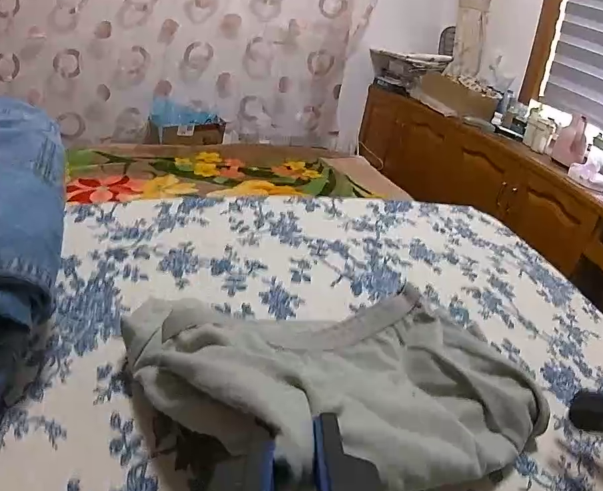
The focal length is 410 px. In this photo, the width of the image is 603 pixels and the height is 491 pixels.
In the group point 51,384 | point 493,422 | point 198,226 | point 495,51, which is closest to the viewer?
point 493,422

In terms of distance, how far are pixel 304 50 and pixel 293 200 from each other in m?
1.830

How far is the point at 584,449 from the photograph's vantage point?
0.205 m

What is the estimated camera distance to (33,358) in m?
0.199

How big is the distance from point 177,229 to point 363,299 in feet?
0.561

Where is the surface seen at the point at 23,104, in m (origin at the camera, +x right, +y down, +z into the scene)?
(-0.256, -0.145, 0.305)

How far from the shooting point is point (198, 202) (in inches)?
15.79

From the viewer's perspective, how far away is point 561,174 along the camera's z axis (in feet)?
4.155

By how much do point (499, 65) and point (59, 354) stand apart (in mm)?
2263

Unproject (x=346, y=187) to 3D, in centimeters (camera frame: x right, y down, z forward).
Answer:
(14.4, -19.0, 131.9)

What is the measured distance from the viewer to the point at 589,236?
1.120 m

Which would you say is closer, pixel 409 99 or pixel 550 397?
pixel 550 397

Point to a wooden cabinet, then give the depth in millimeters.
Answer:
(501, 189), 1477 millimeters

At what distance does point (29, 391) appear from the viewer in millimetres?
179

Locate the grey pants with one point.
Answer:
(368, 383)

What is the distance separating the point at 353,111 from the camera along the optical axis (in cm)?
231.1

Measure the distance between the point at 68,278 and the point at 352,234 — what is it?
25.7cm

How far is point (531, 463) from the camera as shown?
19.3cm

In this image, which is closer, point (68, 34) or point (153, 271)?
point (153, 271)
